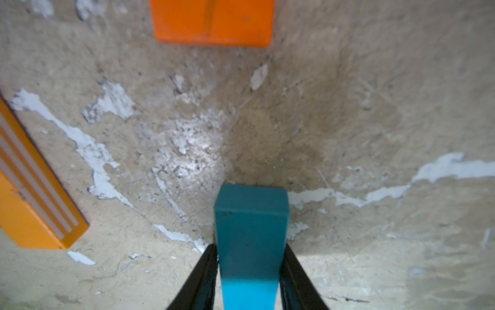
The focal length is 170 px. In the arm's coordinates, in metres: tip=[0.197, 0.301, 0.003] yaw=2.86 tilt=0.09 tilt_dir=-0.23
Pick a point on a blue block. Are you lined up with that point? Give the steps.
Blue block: pixel (251, 209)
Where the gripper would land: (247, 253)
Gap right in the picture ≈ 0.002 m
Gap up in the picture ≈ 0.040 m
Picture right, in the arm's axes = (cos(yaw), sin(yaw)) = (cos(2.86), sin(2.86)) = (-0.961, 0.278)
Picture up, in the arm's axes = (-sin(yaw), cos(yaw)) = (-0.278, -0.961)
Move = gap right × picture right + gap up × picture up = 0.002 × (-0.961, 0.278) + 0.040 × (-0.278, -0.961) = (-0.013, -0.038) m
New position = tip + move = (0.197, 0.301) + (-0.013, -0.038) = (0.184, 0.263) m
Distance to move = √((-0.013)² + (-0.038)²) = 0.040 m
Lined up (within 0.02 m)? 0.040 ≥ 0.02, so no
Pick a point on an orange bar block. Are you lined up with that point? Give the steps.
Orange bar block: pixel (42, 220)
Where the gripper would land: (247, 253)
Gap right in the picture ≈ -0.092 m
Gap up in the picture ≈ 0.027 m
Picture right, in the arm's axes = (cos(yaw), sin(yaw)) = (cos(2.86), sin(2.86)) = (-0.961, 0.278)
Picture up, in the arm's axes = (-sin(yaw), cos(yaw)) = (-0.278, -0.961)
Move = gap right × picture right + gap up × picture up = -0.092 × (-0.961, 0.278) + 0.027 × (-0.278, -0.961) = (0.081, -0.052) m
New position = tip + move = (0.197, 0.301) + (0.081, -0.052) = (0.278, 0.249) m
Distance to move = √(0.081² + (-0.052)²) = 0.096 m
Lined up (within 0.02 m)? 0.096 ≥ 0.02, so no
